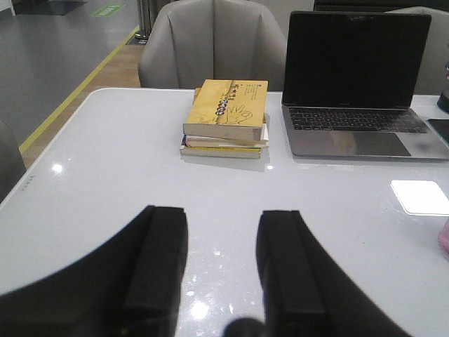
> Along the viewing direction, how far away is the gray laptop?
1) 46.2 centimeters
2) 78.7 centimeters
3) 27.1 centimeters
2)
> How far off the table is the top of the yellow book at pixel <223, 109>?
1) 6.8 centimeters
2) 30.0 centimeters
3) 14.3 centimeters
1)
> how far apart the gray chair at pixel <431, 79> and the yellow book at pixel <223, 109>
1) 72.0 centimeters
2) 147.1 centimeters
1)
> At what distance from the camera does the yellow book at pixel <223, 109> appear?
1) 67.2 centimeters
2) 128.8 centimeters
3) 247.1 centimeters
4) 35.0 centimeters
1)
